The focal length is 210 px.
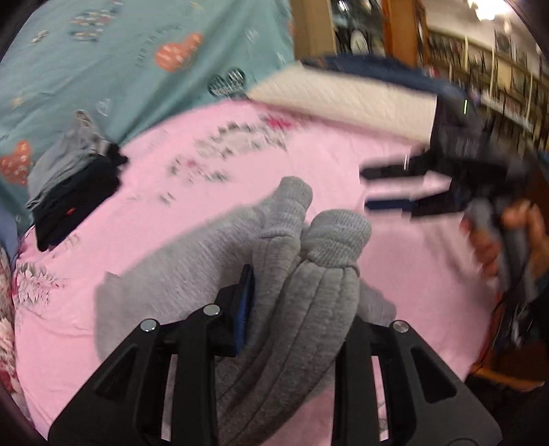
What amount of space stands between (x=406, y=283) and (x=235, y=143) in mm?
409

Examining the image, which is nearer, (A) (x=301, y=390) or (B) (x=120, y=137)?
(A) (x=301, y=390)

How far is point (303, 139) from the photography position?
432mm

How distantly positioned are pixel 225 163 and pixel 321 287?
13.94 inches

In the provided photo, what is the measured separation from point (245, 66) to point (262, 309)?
0.82m

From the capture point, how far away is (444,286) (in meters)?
0.17

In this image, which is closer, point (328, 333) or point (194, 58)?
point (328, 333)

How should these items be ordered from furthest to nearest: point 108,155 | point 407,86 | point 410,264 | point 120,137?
point 120,137 → point 407,86 → point 108,155 → point 410,264

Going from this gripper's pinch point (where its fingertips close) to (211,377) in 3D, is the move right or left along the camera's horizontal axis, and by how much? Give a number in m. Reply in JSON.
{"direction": "left", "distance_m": 0.019}

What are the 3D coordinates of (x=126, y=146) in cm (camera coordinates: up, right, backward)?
(20.3, -41.3, -45.9)

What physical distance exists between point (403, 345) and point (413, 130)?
48.3cm

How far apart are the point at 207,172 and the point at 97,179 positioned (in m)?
0.24

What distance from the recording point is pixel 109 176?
1.100 feet

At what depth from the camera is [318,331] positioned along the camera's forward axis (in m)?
0.07

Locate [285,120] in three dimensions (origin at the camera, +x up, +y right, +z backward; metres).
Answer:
(0.260, 0.030, -0.513)

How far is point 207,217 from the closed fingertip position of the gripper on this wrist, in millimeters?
194

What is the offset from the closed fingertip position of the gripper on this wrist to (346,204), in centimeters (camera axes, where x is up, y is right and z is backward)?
(5.6, 10.3, -16.0)

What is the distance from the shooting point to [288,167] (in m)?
0.36

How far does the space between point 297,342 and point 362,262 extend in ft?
0.58

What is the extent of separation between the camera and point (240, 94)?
0.62 meters

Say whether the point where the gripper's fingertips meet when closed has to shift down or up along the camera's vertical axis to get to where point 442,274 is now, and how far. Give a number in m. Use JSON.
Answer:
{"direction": "down", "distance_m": 0.029}

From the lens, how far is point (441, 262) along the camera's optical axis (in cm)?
19.0

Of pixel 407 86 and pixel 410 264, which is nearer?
pixel 410 264

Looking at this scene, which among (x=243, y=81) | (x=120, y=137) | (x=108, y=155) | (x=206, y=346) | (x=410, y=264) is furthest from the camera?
(x=243, y=81)

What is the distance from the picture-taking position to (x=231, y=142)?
44.2 centimetres

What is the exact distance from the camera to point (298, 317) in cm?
7.5

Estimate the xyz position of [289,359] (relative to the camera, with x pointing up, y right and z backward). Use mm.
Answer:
(-54, 6, -69)
